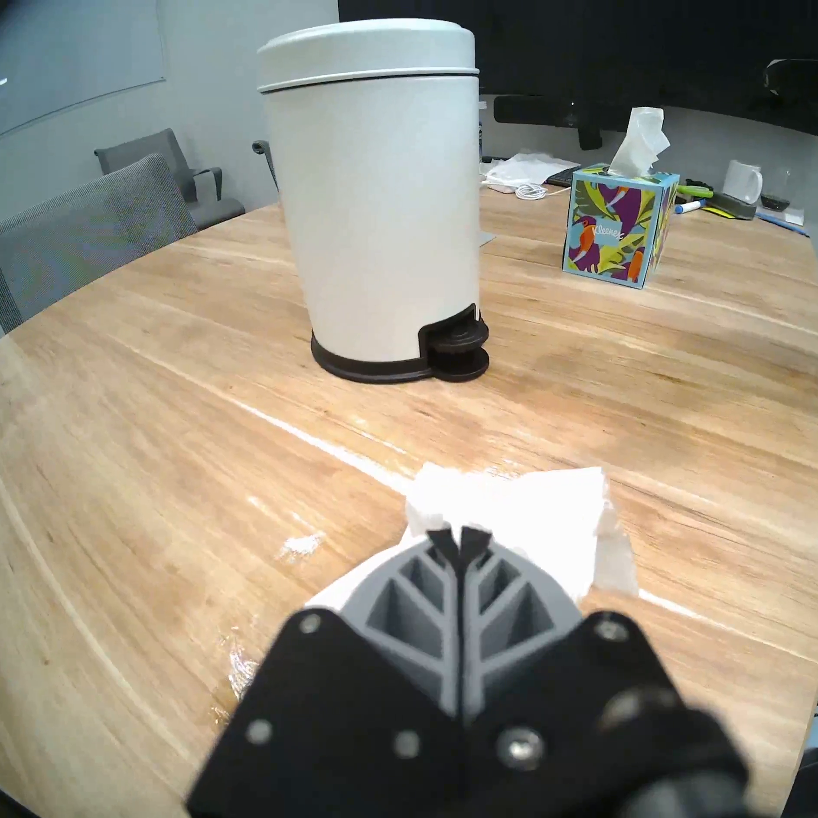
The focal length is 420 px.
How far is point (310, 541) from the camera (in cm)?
26.0
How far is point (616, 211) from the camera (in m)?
0.490
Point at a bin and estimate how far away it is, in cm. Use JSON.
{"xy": [378, 198], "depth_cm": 28.5}
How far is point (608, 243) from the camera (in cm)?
51.8
